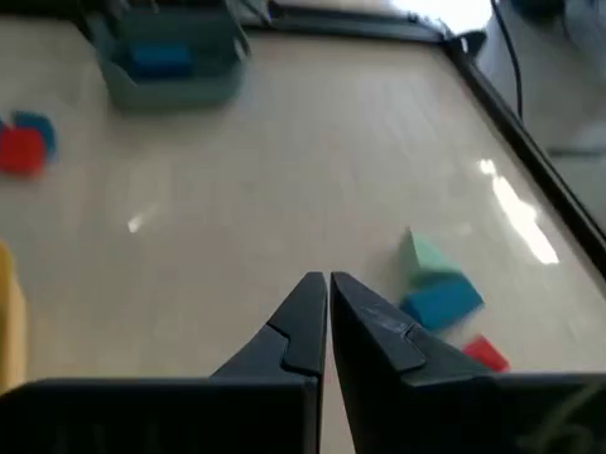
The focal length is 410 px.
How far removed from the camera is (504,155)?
50.3 centimetres

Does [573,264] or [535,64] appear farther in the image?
[535,64]

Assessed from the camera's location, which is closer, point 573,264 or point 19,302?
point 19,302

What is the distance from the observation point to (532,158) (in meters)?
0.492

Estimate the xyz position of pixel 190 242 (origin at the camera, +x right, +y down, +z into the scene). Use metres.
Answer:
(-0.094, 0.013, 0.343)

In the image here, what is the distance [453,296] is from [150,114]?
13.62 inches

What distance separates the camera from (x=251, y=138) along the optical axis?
1.430 feet

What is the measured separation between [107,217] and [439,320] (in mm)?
280

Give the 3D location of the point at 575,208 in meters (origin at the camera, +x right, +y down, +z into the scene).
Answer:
(0.292, -0.020, 0.443)

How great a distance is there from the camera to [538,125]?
2086 mm

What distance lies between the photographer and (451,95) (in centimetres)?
56.6

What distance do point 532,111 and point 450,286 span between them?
2.219 m

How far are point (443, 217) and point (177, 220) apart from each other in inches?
10.17

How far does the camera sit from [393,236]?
0.389 metres

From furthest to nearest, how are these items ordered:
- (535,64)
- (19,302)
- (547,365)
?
(535,64)
(547,365)
(19,302)

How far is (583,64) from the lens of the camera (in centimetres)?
264.0

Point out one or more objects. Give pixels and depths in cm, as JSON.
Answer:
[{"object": "grey-blue bin", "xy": [168, 63], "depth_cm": 44.7}]

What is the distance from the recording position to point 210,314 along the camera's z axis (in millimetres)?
308
